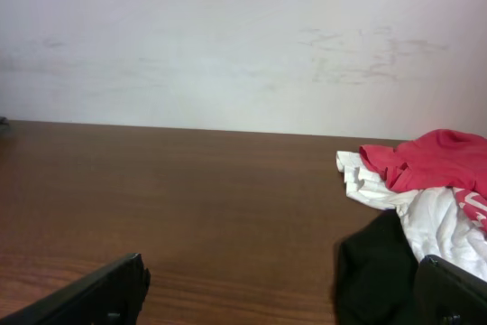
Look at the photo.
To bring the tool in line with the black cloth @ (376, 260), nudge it right.
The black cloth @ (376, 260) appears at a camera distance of 291 millimeters.
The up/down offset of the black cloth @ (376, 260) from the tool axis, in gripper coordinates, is 140 millimeters down.
